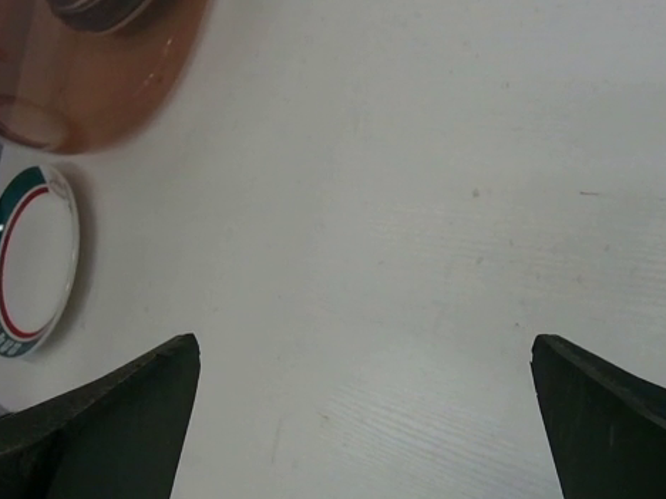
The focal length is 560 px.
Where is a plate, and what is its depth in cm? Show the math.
Position in the image: (29, 252)
Endpoints: (8, 357), (47, 166)
Size in pixels = sqrt((47 - 8)**2 + (357 - 166)**2) = 195 px
Physical size ~ 19.5 cm
Depth = focal length * physical size / size in pixels = 560 * 19.5 / 195 = 56.0 cm
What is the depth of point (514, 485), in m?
0.279
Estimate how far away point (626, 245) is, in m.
0.267
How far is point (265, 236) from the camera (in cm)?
40.4
